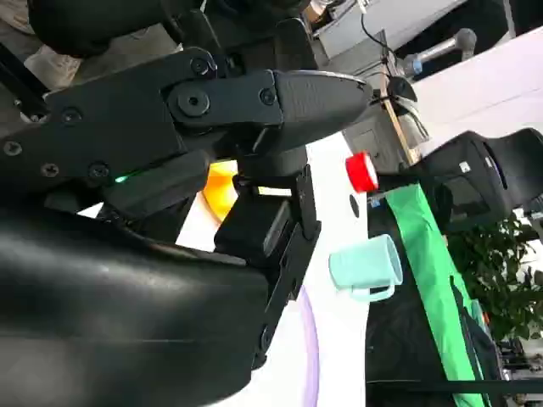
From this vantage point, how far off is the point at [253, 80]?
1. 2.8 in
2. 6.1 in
1

